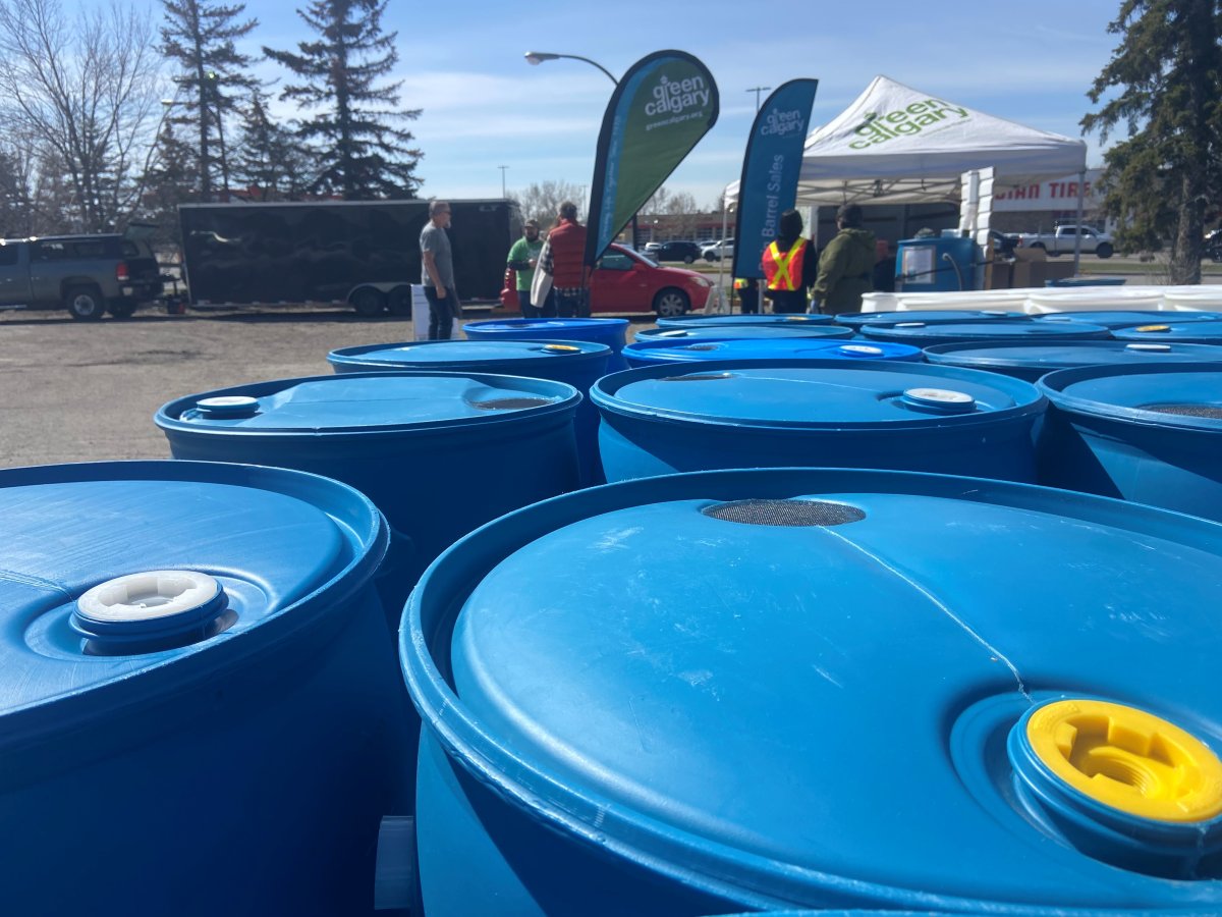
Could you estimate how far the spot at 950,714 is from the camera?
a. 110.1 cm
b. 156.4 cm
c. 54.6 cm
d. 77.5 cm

a

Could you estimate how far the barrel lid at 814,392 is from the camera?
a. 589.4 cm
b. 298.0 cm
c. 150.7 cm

c

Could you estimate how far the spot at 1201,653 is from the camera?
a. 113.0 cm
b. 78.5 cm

a

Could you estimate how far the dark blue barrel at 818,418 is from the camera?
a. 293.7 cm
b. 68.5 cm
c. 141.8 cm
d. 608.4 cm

c

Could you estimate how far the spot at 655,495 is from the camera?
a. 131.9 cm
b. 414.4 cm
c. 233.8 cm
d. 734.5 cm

a

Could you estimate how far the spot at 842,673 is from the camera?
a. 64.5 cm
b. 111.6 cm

b

